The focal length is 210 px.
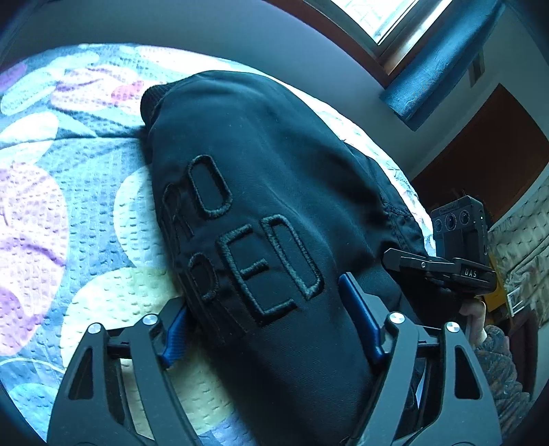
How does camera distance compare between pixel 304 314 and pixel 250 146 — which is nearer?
pixel 304 314

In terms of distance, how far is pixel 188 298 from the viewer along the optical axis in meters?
0.087

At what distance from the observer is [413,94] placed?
69.2cm

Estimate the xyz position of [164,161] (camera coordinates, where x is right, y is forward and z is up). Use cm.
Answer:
(-6.2, 10.5, 3.5)

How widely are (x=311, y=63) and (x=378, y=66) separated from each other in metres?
0.354

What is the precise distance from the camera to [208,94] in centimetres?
11.6

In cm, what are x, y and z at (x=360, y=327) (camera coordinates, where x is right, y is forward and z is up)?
(3.7, 7.8, -4.5)

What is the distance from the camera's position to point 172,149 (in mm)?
104

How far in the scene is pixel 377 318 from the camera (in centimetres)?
7.2

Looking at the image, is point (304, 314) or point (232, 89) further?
point (232, 89)

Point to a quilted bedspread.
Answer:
(69, 171)

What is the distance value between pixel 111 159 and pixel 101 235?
2.75 inches

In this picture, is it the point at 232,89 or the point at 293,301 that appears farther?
the point at 232,89

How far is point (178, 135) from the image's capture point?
0.105 meters

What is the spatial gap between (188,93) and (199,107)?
0.071 ft

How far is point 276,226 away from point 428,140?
2021mm

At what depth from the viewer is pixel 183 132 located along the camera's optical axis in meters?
0.105

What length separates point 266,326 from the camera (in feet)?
0.241
